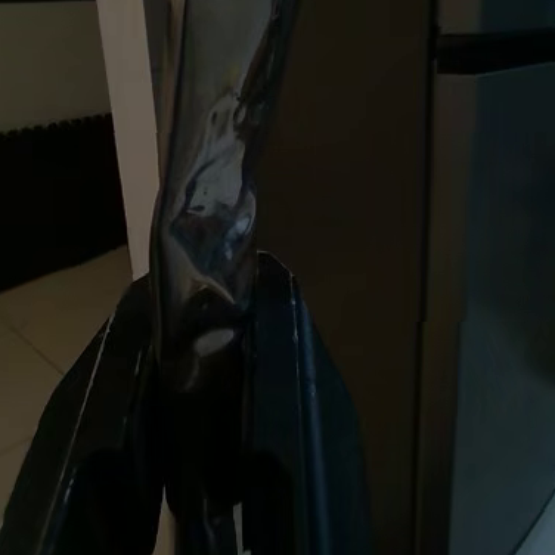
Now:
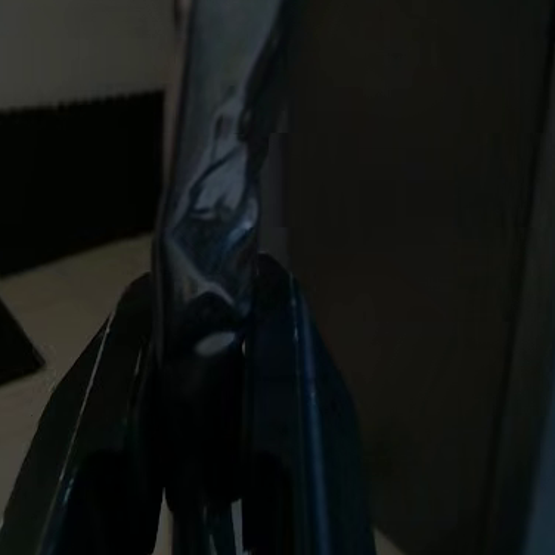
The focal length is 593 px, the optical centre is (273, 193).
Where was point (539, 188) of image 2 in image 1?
[432, 195]
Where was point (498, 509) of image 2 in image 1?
[424, 505]
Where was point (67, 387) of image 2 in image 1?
on the gripper
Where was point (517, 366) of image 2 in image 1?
[428, 365]
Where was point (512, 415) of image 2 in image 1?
[428, 412]
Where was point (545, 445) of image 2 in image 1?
[460, 437]
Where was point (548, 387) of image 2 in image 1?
[456, 382]
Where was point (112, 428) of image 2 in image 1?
on the gripper
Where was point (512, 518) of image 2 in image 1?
[437, 512]
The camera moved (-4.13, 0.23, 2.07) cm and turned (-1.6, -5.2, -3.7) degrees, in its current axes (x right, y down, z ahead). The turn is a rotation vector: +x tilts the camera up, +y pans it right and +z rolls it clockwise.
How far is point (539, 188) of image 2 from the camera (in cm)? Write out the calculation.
In image 1: (432, 195)
Lens distortion: small
With the camera's turn undone = (432, 195) rotated by (1.6, 5.2, 3.7) degrees = (491, 191)
Shift in x = 491 - 539 = -48 px
Pixels from centre = 491 - 273 = 218 px
Depth = (focal length · move right - pixels from centre · move ahead) / shift = (593 · (-4.13) - 218 · 2.07) / (-48) = (-2449.09 - 451.26) / (-48) = -2900.35 / (-48) = 60.4 cm
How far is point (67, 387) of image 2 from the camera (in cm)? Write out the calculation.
In image 1: it moves with the camera, so can't triangulate
Depth ≈ 7.0 cm
